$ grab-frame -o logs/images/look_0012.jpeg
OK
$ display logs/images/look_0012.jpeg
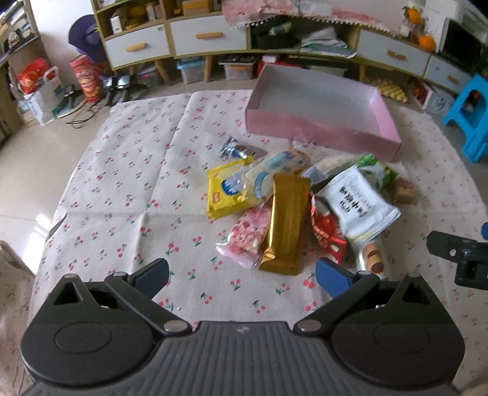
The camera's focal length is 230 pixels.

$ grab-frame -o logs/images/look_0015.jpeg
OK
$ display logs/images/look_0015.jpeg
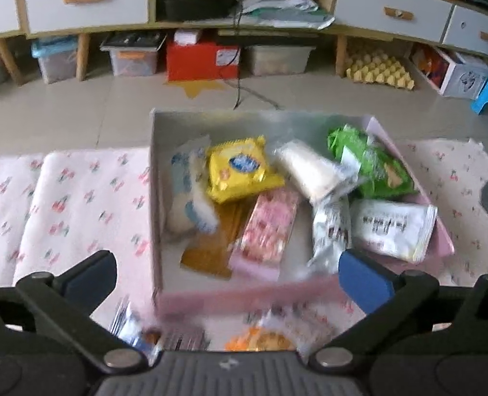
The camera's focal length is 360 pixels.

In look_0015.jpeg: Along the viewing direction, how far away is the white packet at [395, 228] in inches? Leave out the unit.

10

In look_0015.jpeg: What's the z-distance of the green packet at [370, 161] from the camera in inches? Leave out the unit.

11

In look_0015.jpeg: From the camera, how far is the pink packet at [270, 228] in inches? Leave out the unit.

10

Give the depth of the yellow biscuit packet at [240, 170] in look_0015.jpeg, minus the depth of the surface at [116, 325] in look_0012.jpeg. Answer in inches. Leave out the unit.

8

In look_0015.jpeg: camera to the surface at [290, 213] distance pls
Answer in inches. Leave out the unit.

10

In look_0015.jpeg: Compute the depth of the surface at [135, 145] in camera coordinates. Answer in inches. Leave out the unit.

29

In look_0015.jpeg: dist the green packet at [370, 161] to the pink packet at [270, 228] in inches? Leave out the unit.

4

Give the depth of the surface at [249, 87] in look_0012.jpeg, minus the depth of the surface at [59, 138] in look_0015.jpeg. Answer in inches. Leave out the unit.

7

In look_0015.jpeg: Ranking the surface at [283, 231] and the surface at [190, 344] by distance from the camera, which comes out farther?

surface at [283, 231]

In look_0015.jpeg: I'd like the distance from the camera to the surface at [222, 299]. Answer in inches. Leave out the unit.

8

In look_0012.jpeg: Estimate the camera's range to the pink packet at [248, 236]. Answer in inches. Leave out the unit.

8

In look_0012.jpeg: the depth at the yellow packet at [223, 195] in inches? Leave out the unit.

9

